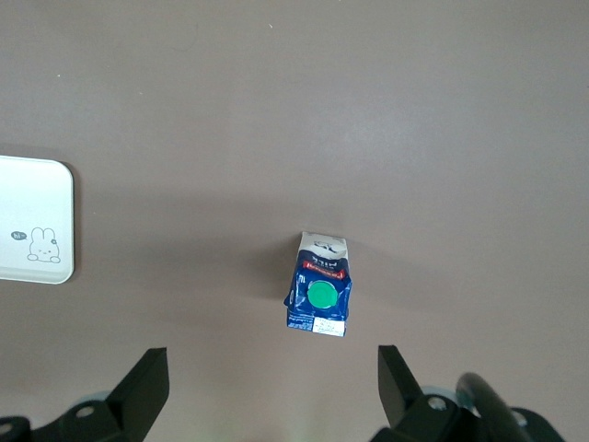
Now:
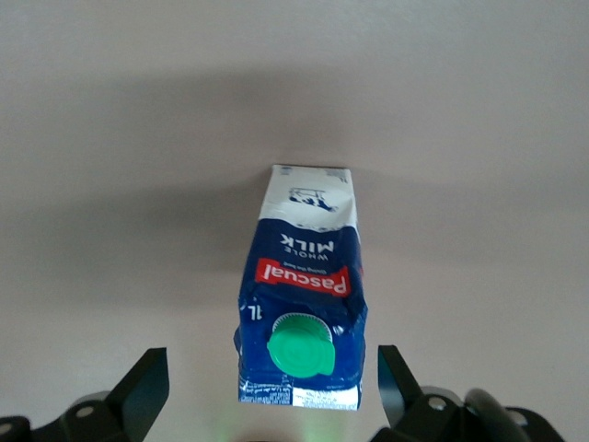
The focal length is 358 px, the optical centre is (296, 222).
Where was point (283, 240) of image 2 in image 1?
[313, 258]
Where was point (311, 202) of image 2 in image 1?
[325, 247]
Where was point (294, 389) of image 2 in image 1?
[315, 319]
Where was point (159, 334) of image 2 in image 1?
[202, 340]
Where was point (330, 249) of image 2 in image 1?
[335, 265]
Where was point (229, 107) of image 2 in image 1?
[284, 197]
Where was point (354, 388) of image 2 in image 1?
[343, 322]
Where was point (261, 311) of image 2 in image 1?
[305, 279]
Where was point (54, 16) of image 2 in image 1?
[205, 141]
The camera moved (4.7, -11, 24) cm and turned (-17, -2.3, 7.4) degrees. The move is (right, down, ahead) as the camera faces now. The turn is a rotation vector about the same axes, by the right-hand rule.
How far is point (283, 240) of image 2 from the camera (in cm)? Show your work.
Match in image 1: (313, 258)
Lens distortion: small
Without the rotation = (313, 258) rotated by (17, 2.3, -7.4) degrees = (325, 147)
Disparity in y = 147 - 240 = -93 px
Pixels from centre = 147 - 222 = -75 px
Depth = (focal length · move down - pixels from centre · move ahead) / disparity = (358 · (-11) - (-75) · 24) / (-93) = (-3938 - (-1800)) / (-93) = -2138 / (-93) = 23.0 cm
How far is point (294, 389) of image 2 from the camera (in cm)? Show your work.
Match in image 1: (315, 319)
Lens distortion: small
Without the rotation = (315, 319) rotated by (17, 2.3, -7.4) degrees = (334, 207)
Disparity in y = 207 - 389 = -182 px
Pixels from centre = 207 - 222 = -15 px
Depth = (focal length · move down - pixels from centre · move ahead) / disparity = (358 · (-11) - (-15) · 24) / (-182) = (-3938 - (-360)) / (-182) = -3578 / (-182) = 19.7 cm
